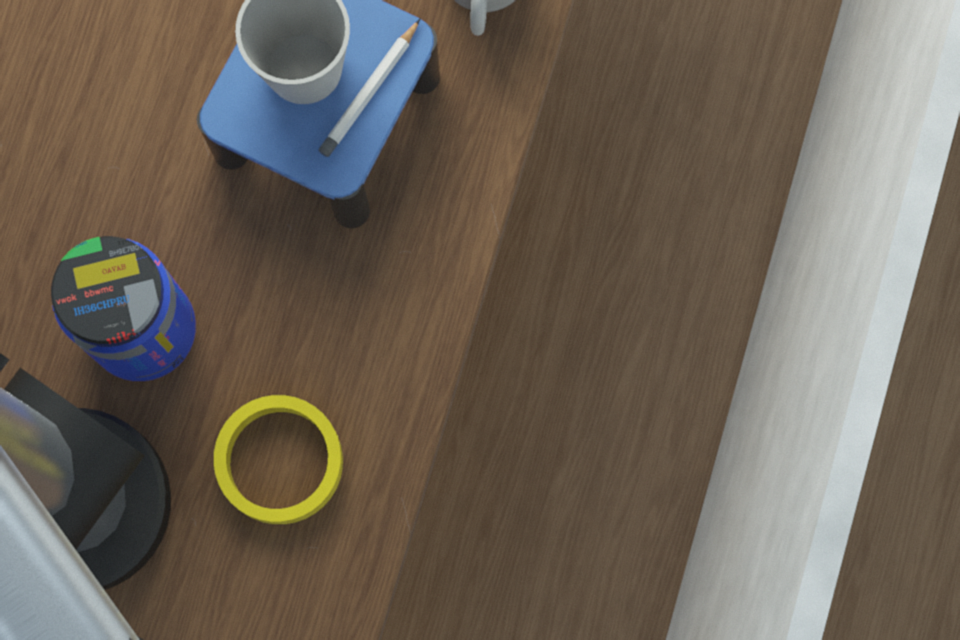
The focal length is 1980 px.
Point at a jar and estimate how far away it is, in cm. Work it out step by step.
Position in the image: (123, 308)
Opposite edges: (83, 348), (164, 267)
Apparent size = sqrt((164 - 83)^2 + (348 - 267)^2) = 115 px
Actual size ≈ 8.0 cm
Depth = focal length * actual size / apparent size = 1980 * 8.0 / 115 = 137.7 cm
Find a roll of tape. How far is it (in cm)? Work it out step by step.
Position in the image: (252, 414)
Opposite edges: (233, 413), (323, 504)
Apparent size = sqrt((323 - 233)^2 + (504 - 413)^2) = 128 px
Actual size ≈ 9.6 cm
Depth = focal length * actual size / apparent size = 1980 * 9.6 / 128 = 148.5 cm
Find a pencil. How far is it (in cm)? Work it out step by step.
Position in the image: (367, 91)
Opposite edges: (322, 154), (420, 18)
Apparent size = sqrt((420 - 322)^2 + (154 - 18)^2) = 168 px
Actual size ≈ 12.6 cm
Depth = focal length * actual size / apparent size = 1980 * 12.6 / 168 = 148.5 cm
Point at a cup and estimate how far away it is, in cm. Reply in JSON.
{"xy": [295, 45], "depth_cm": 145.4}
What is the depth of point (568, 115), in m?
2.22
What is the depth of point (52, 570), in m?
1.03
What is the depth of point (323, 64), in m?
1.45
